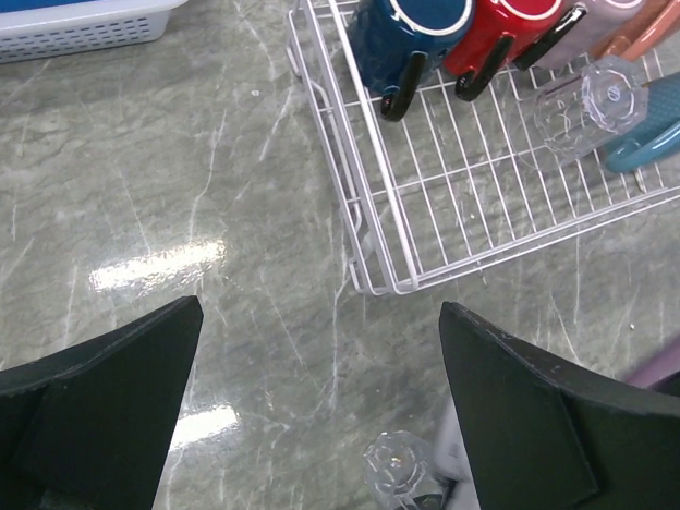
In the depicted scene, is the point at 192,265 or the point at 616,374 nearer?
the point at 192,265

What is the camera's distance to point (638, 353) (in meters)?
0.51

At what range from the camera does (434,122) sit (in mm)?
459

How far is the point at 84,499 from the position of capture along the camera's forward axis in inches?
3.25

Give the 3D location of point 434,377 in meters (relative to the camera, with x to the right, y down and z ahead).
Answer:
(0.096, 0.125, 0.435)

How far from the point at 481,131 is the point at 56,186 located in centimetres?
42.1

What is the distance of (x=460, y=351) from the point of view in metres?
0.12

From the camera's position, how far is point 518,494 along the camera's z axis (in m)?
0.09

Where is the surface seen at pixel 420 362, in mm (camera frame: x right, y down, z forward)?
(81, 109, 432)

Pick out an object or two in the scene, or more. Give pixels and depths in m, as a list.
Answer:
- rack (469, 213): 0.461 m

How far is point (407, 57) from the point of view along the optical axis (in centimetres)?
33.3

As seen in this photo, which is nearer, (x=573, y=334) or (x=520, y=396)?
(x=520, y=396)

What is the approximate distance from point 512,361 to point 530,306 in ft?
1.38

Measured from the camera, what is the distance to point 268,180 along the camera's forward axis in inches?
16.06

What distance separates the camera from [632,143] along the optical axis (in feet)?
1.39

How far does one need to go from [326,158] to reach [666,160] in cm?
44.6

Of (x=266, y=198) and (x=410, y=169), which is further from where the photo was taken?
(x=410, y=169)

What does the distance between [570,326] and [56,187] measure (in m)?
0.54
